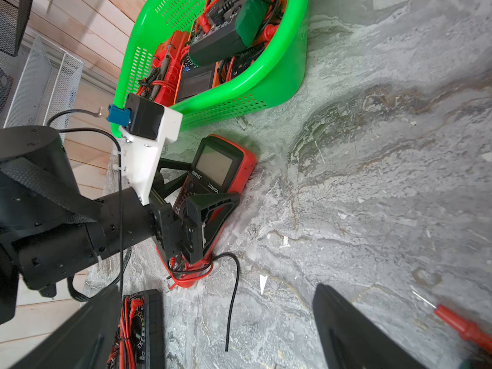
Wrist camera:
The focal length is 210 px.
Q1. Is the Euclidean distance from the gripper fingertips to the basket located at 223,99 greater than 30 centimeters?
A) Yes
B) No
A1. B) No

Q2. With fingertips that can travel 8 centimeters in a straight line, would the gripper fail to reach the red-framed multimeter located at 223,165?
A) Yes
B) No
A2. A) Yes

